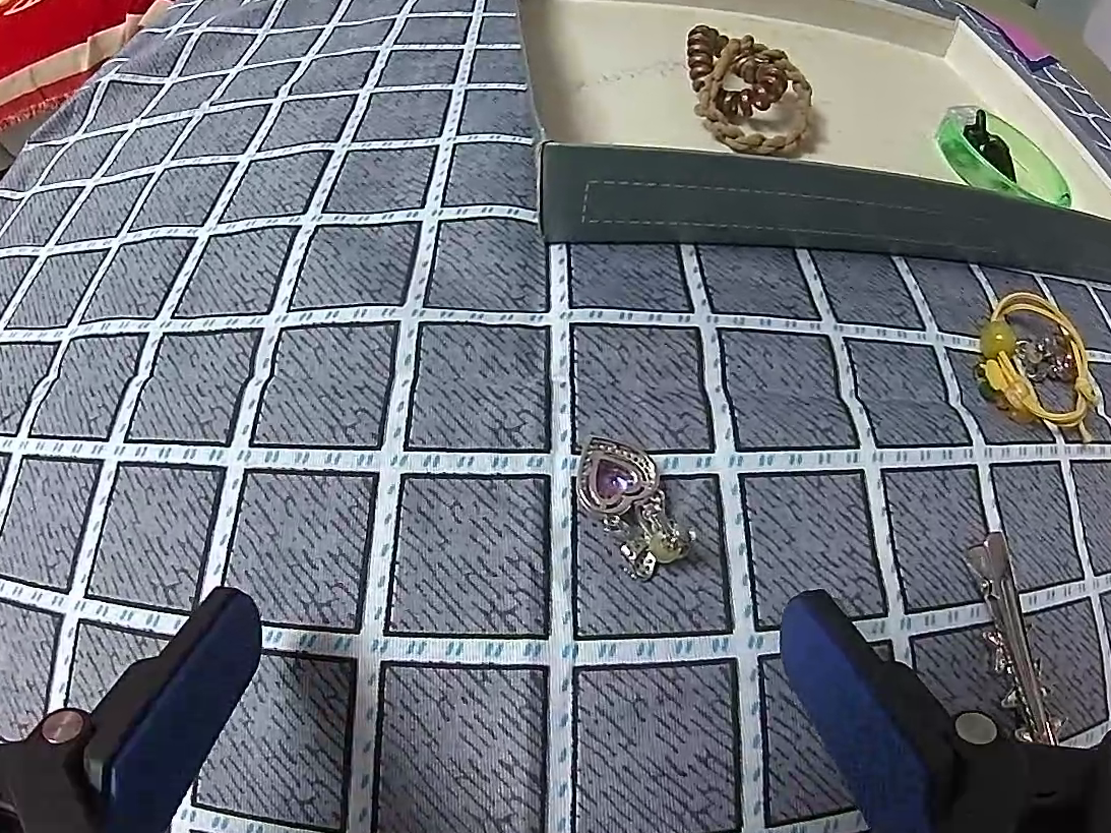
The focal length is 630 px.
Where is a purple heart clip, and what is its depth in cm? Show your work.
Pixel: (626, 502)
Edge pixels: (602, 521), (660, 483)
Size in the image = sqrt((660 - 602)^2 + (521 - 483)^2) = 69 px
Real size: about 1.5 cm
Depth = focal length * real size / size in the image = 630 * 1.5 / 69 = 13.7 cm
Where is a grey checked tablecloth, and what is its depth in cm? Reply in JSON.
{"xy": [310, 348], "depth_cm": 15.9}
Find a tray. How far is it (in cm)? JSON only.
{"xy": [837, 206], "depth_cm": 16.5}
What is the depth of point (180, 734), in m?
0.074
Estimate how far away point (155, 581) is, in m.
0.125
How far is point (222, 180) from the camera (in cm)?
20.2
